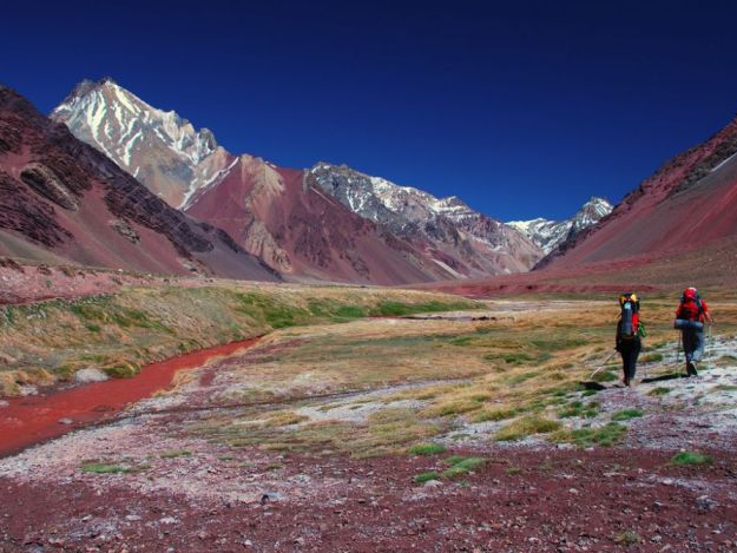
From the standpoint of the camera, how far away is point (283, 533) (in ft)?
32.9

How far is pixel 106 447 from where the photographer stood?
1898 centimetres

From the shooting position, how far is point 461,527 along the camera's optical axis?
9.39 metres

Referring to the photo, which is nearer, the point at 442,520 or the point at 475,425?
the point at 442,520

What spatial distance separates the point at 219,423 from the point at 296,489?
10824 mm

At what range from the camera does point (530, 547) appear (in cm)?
838

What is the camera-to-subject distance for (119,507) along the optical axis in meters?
12.2

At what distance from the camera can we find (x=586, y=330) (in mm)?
49826

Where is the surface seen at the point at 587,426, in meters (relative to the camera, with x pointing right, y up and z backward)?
(5.59, -3.82, -14.97)

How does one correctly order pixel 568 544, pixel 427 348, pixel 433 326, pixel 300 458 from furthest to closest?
pixel 433 326 > pixel 427 348 > pixel 300 458 > pixel 568 544

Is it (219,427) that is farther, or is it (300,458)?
(219,427)

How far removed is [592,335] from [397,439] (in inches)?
1288

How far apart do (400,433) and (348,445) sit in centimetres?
170

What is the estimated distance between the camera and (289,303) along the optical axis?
7715 cm

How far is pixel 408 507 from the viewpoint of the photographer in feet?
35.1

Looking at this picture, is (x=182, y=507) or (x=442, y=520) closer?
(x=442, y=520)

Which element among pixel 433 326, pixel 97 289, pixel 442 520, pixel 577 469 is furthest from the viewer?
pixel 433 326

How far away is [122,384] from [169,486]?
72.6 feet

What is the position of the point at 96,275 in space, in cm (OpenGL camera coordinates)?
(-2611, 9, -5779)

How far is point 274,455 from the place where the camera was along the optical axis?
53.1 feet

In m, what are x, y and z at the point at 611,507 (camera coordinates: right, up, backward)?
(3.87, -3.69, -9.34)

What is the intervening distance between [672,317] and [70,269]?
56.3 meters

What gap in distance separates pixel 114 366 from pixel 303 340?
18322mm
